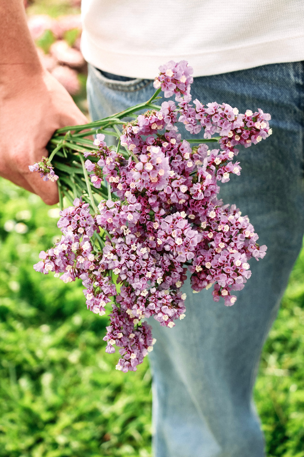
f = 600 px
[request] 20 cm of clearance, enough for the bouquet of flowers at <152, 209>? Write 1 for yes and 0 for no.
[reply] 0
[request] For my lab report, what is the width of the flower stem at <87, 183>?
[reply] 0.4 cm
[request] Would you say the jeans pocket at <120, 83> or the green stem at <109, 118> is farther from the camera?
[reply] the jeans pocket
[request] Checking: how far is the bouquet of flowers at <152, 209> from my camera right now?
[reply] 66.4 cm
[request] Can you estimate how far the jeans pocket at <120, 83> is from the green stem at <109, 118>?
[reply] 13.6 cm
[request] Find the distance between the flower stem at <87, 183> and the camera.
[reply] 71.4 cm
